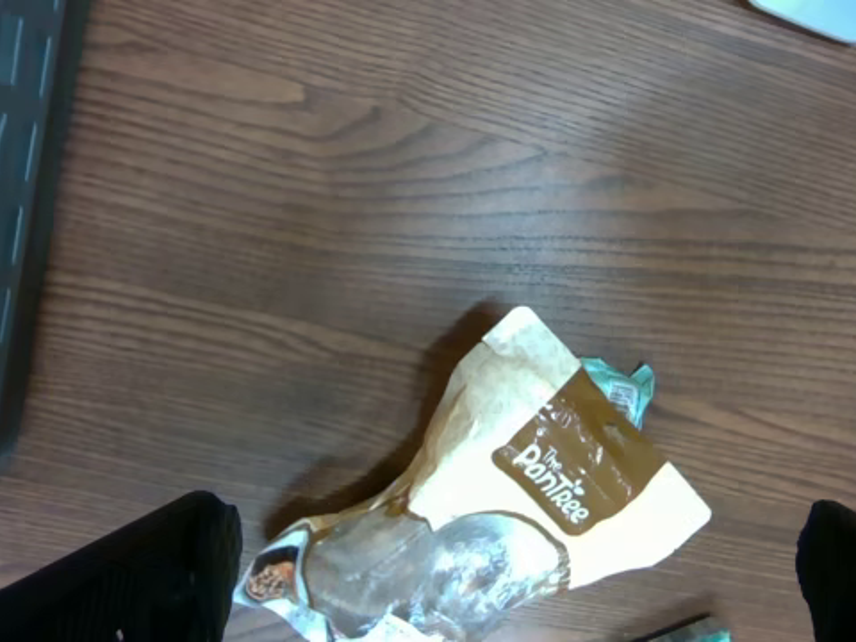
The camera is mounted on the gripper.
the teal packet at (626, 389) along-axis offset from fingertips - 0.209 meters
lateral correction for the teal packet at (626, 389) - Right
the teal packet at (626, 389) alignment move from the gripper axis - Right 0.065 meters, then down 0.108 meters
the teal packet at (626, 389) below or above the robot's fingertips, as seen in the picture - Above
